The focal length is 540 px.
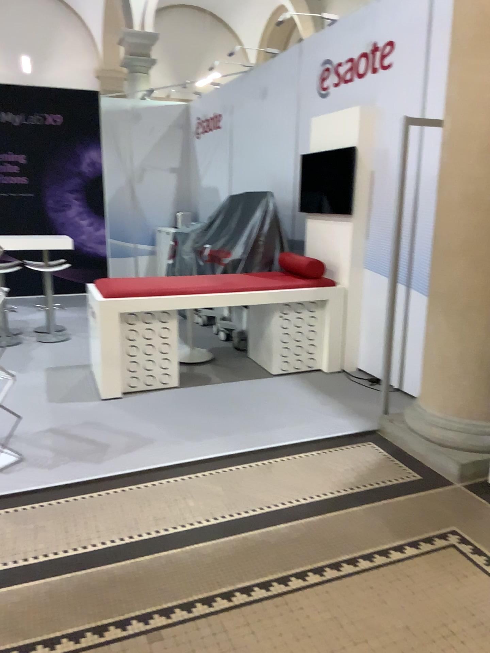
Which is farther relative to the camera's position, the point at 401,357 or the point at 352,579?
the point at 401,357

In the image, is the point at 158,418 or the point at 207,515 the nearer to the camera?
the point at 207,515

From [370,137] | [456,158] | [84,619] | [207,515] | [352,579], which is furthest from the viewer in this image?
[370,137]

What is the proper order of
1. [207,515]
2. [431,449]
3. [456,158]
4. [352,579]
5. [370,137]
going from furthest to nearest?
[370,137]
[431,449]
[456,158]
[207,515]
[352,579]

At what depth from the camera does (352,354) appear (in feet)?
15.5

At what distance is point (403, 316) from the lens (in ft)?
11.6

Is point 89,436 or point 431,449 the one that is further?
point 89,436

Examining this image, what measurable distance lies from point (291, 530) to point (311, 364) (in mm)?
2357

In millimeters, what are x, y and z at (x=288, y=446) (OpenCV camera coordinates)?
(270, 774, 3301)

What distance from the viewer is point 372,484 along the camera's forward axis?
9.37 ft

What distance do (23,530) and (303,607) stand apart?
1290mm

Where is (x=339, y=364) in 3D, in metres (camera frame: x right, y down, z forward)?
(0.84, 0.40, 4.79)

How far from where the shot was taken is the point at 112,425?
11.6 ft

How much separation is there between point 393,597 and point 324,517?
562 mm

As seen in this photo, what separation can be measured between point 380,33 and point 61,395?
368cm

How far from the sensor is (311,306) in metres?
4.60

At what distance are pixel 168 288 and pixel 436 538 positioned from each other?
2688mm

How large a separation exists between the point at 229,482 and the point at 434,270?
161 centimetres

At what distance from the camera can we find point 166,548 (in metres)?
2.32

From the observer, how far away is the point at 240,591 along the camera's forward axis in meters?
2.07

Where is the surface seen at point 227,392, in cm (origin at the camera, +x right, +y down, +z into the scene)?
(-13, 56, 416)

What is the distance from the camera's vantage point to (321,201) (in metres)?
4.61

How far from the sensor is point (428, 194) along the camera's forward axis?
3.71 meters
